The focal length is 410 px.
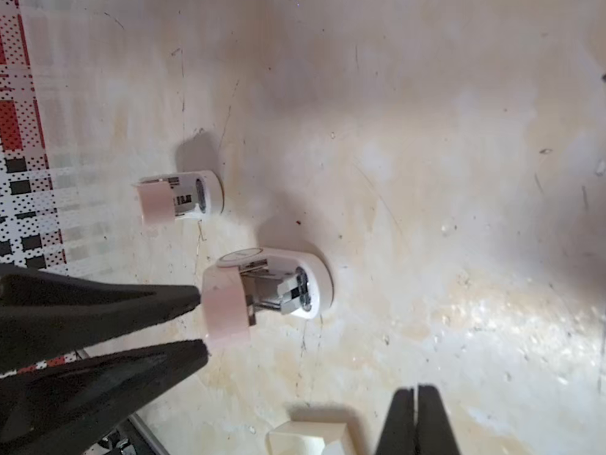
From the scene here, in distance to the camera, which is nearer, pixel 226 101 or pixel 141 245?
pixel 226 101

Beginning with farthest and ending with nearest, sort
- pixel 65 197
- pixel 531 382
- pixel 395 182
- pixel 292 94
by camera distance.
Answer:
pixel 65 197 > pixel 292 94 > pixel 395 182 > pixel 531 382

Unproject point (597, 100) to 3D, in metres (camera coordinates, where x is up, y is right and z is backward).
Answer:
(0.029, 0.071, -0.084)

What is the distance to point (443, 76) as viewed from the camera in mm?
119

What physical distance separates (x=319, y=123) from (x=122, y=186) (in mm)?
301

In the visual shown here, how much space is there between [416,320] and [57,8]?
20.25 inches

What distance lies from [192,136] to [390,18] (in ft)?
0.58

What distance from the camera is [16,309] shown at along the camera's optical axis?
0.15 m

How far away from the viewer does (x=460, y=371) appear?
0.14m

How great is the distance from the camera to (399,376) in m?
0.17

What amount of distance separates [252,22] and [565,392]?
193 millimetres

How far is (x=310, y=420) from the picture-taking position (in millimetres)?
234

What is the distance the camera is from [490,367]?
0.13 m

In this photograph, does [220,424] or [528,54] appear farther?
[220,424]

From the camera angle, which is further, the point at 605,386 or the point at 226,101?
the point at 226,101

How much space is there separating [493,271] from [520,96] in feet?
0.17

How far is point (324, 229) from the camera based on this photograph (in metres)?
0.19

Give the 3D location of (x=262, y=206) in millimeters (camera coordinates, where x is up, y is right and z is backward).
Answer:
(11, -18, -228)

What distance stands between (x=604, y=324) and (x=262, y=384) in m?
0.21

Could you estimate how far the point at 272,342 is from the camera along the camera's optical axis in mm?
251

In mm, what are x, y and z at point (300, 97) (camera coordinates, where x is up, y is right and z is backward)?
(54, 0, -182)

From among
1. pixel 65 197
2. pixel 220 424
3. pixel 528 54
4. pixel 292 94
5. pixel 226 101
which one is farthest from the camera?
pixel 65 197

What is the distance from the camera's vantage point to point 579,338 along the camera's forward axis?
0.10 metres
